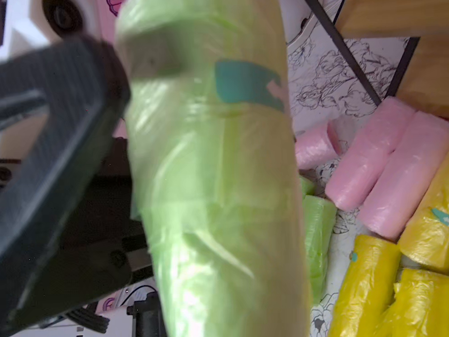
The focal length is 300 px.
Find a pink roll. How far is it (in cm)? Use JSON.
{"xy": [392, 202], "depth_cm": 35.5}
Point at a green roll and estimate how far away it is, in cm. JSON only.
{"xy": [320, 210], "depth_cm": 40.6}
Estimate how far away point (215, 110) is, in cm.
7.1
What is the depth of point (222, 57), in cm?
7.3
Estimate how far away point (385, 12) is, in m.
0.268
